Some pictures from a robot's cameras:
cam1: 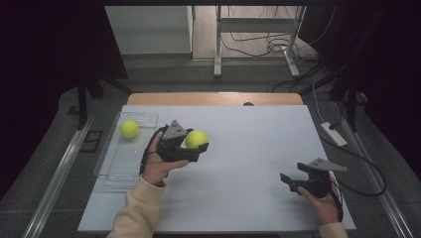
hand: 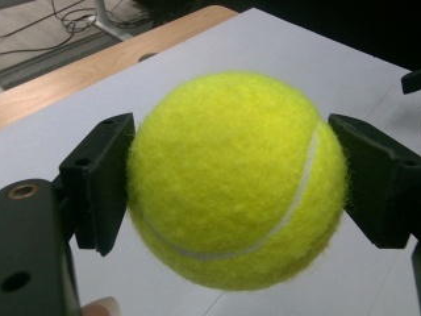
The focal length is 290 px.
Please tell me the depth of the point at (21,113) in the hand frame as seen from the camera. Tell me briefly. Looks like 375 mm.
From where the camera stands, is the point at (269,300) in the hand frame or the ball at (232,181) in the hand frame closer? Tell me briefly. The ball at (232,181) in the hand frame, I think.
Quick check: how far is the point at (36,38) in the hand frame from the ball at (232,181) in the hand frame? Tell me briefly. That's roughly 2177 mm.
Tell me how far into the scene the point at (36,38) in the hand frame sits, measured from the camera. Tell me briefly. About 1790 mm.
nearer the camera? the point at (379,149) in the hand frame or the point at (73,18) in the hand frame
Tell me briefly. I'd say the point at (379,149) in the hand frame.
